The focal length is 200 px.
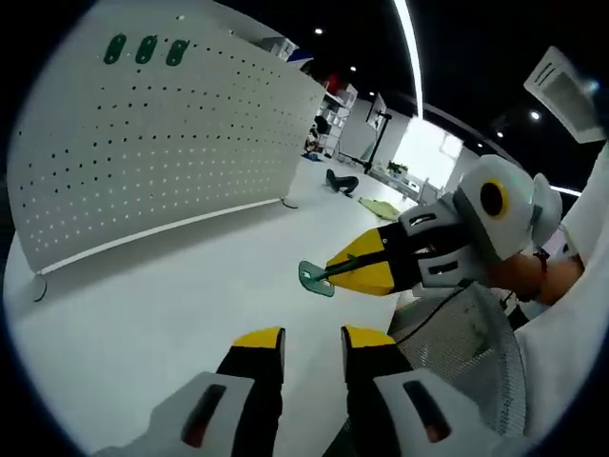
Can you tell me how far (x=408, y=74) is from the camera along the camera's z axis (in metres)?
2.783

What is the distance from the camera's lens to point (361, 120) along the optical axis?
15.341 ft

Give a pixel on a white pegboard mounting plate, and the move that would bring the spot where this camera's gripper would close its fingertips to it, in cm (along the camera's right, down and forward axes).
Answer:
[162,152], offset (-23.3, -17.9, 11.5)

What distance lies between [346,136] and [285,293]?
5.300 m

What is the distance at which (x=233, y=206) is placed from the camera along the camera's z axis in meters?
0.460

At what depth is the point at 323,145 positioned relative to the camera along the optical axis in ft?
13.865

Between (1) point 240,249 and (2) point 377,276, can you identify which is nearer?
(2) point 377,276

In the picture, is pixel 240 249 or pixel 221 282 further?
pixel 240 249

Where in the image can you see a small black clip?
[43,290]

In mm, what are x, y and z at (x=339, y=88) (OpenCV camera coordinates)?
(715, -3476, 3875)

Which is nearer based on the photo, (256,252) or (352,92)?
(256,252)

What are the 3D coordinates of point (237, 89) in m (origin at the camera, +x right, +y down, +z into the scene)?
(-0.131, -0.260, 0.281)

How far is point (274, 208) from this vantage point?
0.552 m

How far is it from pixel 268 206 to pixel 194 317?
0.393 metres

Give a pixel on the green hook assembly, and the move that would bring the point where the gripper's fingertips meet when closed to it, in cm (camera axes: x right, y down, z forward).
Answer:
[314,278], offset (0.6, -1.7, 2.5)

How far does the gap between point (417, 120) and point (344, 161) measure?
3.950 m

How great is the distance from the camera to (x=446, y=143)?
164.00 inches

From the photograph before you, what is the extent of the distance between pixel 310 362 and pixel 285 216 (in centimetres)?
38.7

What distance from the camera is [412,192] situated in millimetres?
3089

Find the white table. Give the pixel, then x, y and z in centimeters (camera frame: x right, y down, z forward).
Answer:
(143, 295), at (-22.7, 8.5, 19.5)

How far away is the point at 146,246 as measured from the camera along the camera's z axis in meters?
0.265
